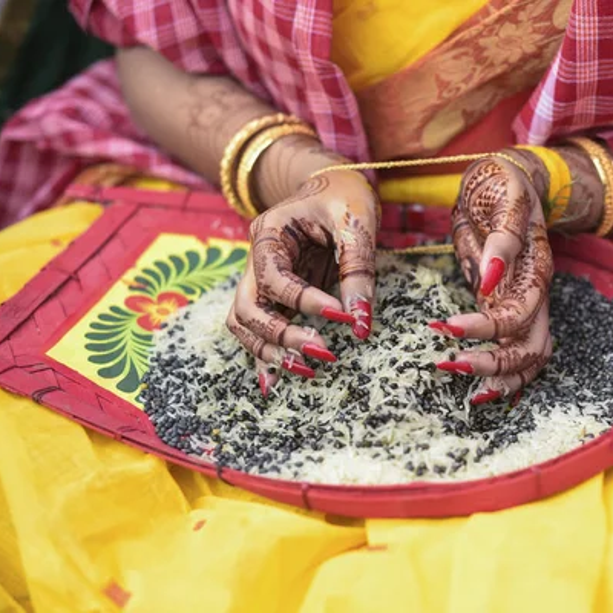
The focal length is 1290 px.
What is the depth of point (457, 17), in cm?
77.1
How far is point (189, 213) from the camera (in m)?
0.868
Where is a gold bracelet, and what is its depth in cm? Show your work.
Position in the image: (238, 147)
Edge pixels: (222, 195), (278, 114)
Apparent size = sqrt((278 - 222)^2 + (195 - 114)^2) = 98 px
Real size ≈ 6.3 cm
Distance = focal length * real size / apparent size = 1290 * 6.3 / 98 = 82.9 cm
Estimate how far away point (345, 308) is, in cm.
70.1
